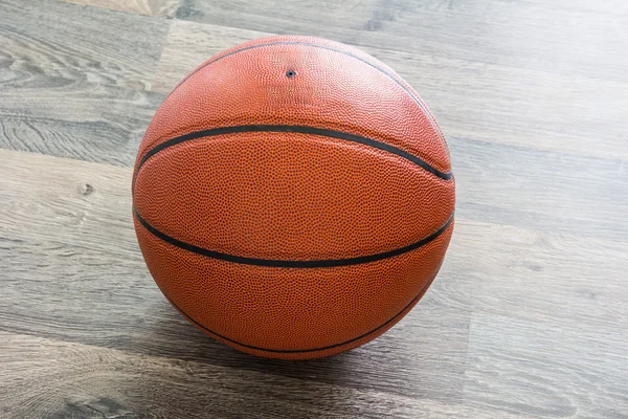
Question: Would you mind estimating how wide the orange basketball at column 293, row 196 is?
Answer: 9.4 inches.

